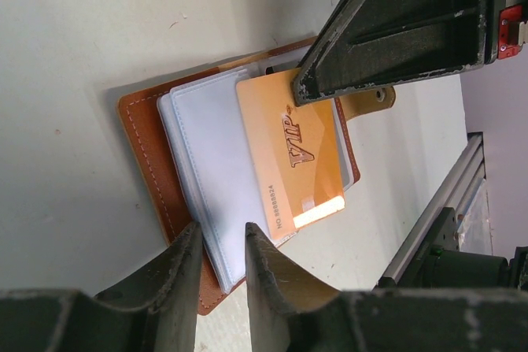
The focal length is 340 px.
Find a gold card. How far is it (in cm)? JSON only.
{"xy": [289, 131], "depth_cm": 17.8}
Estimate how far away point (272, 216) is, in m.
0.18
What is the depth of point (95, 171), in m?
0.13
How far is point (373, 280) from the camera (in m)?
0.28
